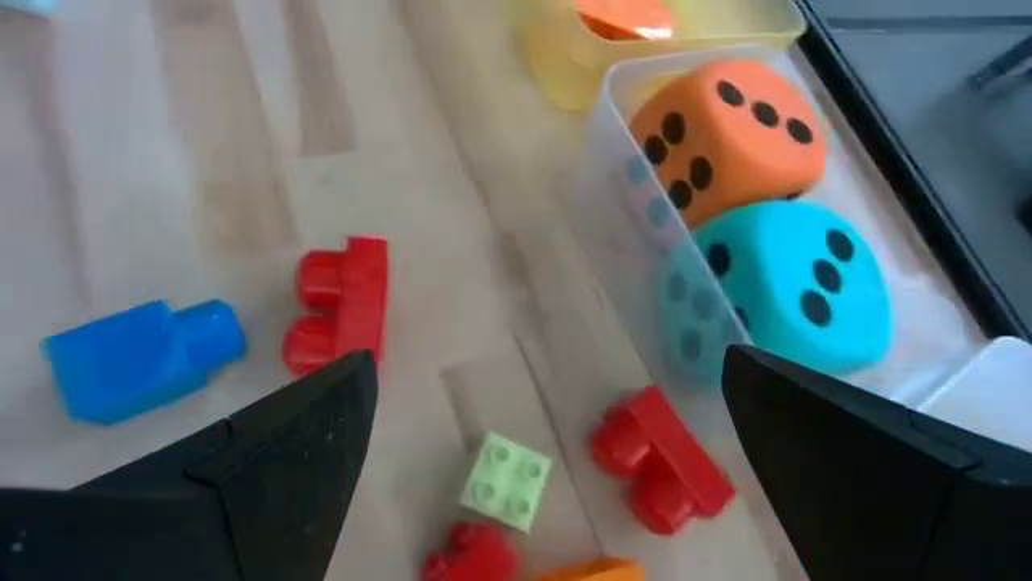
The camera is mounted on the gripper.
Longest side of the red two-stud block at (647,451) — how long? 59 millimetres
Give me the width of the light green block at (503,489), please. 31 millimetres
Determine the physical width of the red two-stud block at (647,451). 37 millimetres
